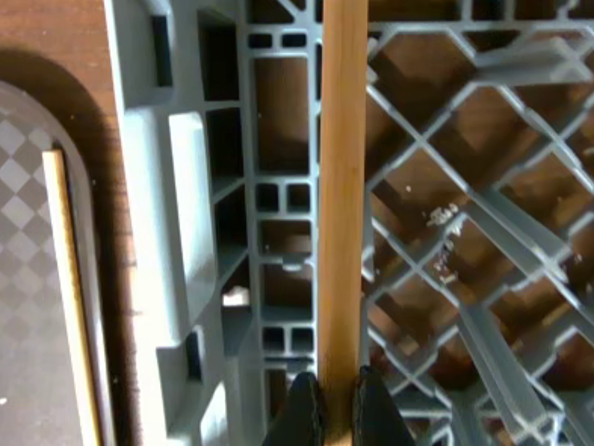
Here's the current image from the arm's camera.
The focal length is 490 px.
What is the distance between the camera and the spot at pixel (6, 303), in millimeters? A rough figure will do. 255
How far into the scene is the spot at pixel (392, 123), counting from the camera, in millimeters? A rough figure will do. 210
Distance of the spot at pixel (91, 112) from the lens, in millimeters? A rough figure will do. 228
What depth would a depth sensor at the camera report for the spot at pixel (120, 77), in millimeters? A rough figure will do. 122
the camera and the spot at pixel (71, 174) less than 100 mm apart? True or false? false
If I'm looking through this camera, how far away is the spot at pixel (446, 336), in millimeters? A rough figure will do. 227
camera to the spot at pixel (437, 109) distance pls
Answer in millimeters. A rough figure will do. 206
